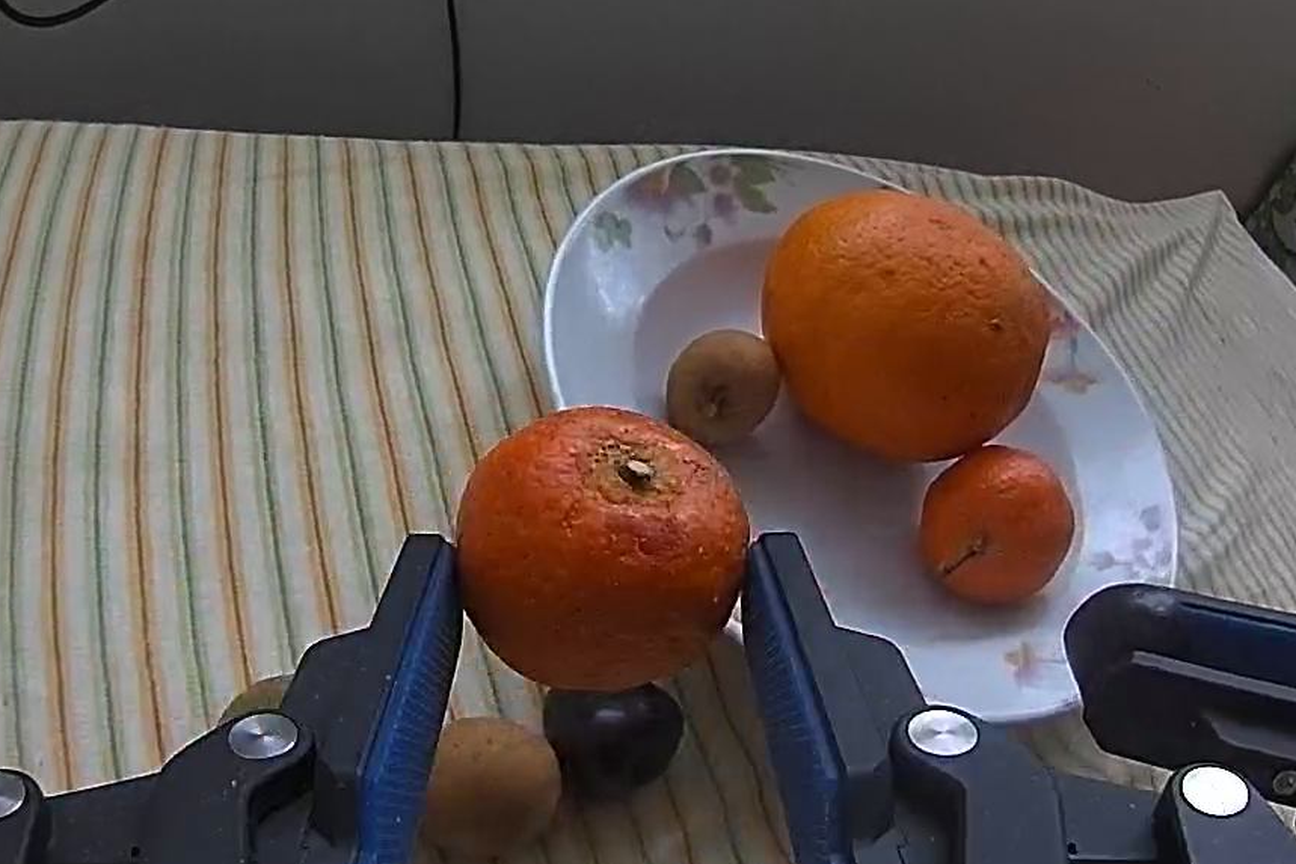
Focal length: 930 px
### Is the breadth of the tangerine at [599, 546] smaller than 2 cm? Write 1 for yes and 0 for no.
0

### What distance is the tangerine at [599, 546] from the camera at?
10.7 cm.

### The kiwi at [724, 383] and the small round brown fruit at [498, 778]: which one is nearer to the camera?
The small round brown fruit.

